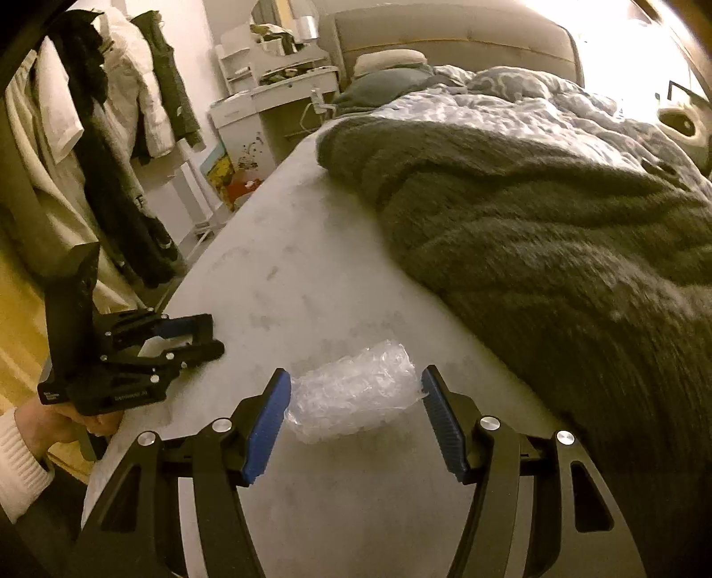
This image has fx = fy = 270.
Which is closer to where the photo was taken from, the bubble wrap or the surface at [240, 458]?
surface at [240, 458]

